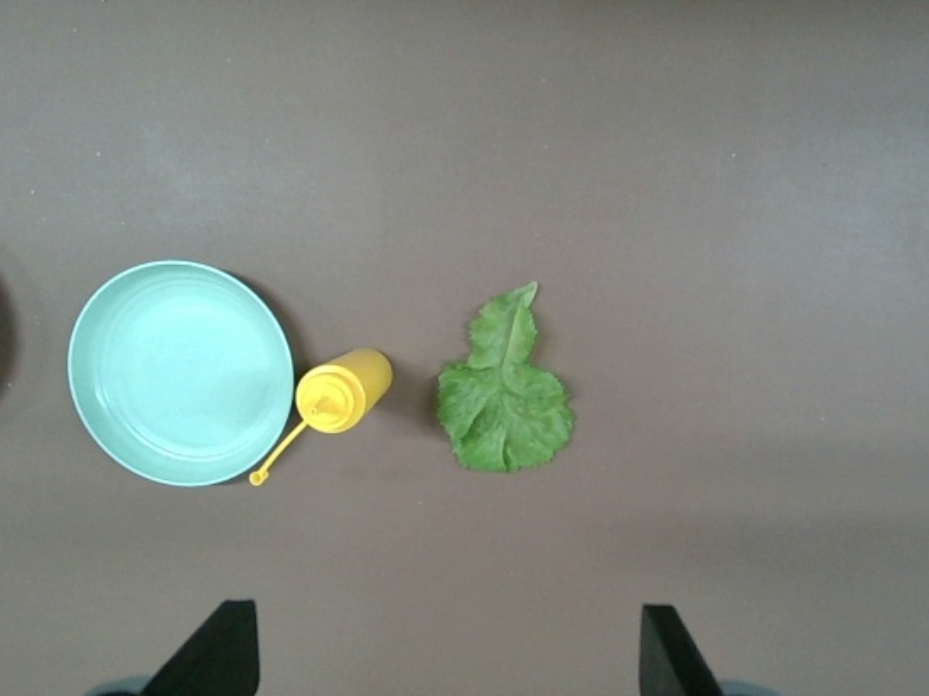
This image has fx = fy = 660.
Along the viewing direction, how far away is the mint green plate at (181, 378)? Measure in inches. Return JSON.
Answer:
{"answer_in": 23.0}
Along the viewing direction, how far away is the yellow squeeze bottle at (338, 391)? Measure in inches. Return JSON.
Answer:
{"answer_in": 17.1}
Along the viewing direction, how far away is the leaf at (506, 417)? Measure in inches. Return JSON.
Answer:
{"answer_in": 22.7}
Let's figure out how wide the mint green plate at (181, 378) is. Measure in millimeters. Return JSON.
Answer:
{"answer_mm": 198}
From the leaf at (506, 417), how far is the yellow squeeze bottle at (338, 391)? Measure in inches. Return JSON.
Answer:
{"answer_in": 7.3}
